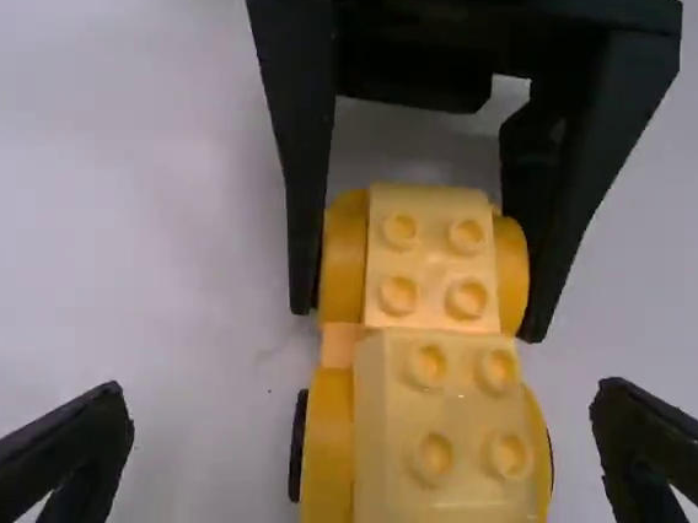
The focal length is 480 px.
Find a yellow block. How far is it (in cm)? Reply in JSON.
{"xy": [444, 452], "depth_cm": 9.6}
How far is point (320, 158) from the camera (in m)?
0.115
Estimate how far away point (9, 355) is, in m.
0.138
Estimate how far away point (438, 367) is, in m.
0.104
